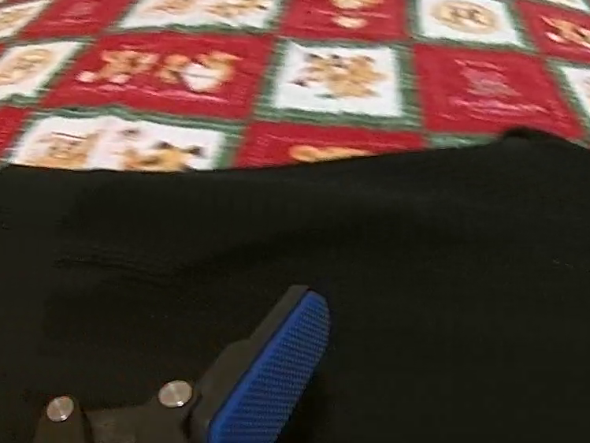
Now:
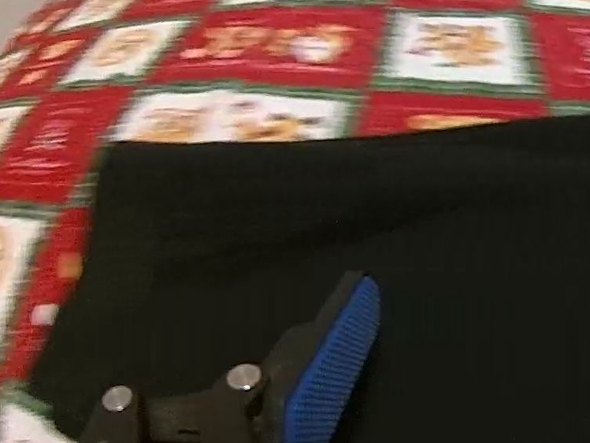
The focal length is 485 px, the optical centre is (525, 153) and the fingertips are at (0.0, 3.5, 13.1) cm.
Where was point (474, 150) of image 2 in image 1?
[373, 176]
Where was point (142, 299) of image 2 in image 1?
[29, 329]
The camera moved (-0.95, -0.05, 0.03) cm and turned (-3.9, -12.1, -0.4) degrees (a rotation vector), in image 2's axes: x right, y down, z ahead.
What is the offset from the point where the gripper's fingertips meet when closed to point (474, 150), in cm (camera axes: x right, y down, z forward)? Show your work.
In image 1: (373, 176)
Lens distortion: too large to triangulate
Depth by eye ≈ 17.8 cm
Right of the camera = (x − centre x) × depth / focal length = (474 − 525) × 17.8 / 485 = -1.9 cm
Down from the camera = (y − centre y) × depth / focal length = (150 − 153) × 17.8 / 485 = -0.1 cm
Offset = (right, down, depth) − fingertips = (-1.9, -0.1, 17.8) − (0.0, 3.5, 13.1) = (-1.9, -3.6, 4.7) cm
Would the fingertips close on that exact spot? no
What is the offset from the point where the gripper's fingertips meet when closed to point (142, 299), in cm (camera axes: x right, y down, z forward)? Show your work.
In image 1: (29, 329)
Lens distortion: too large to triangulate
Depth by eye ≈ 11.4 cm
Right of the camera ≈ -12.3 cm
Down from the camera ≈ 4.7 cm
Offset = (right, down, depth) − fingertips = (-12.3, 4.7, 11.4) − (0.0, 3.5, 13.1) = (-12.3, 1.2, -1.7) cm
Would the fingertips close on that exact spot? no
